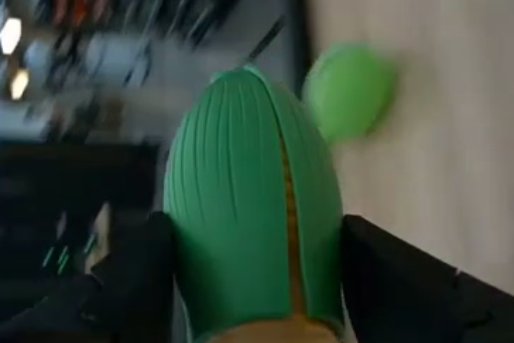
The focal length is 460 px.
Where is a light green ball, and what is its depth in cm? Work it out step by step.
Position in the image: (350, 82)
Edges: (309, 71), (382, 115)
Span in pixels = sqrt((382 - 309)**2 + (115 - 71)**2) = 85 px
Physical span ~ 5.8 cm
Depth = focal length * physical span / span in pixels = 460 * 5.8 / 85 = 31.4 cm
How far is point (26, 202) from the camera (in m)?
3.35
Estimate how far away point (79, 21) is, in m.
3.34
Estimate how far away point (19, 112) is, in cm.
346.5
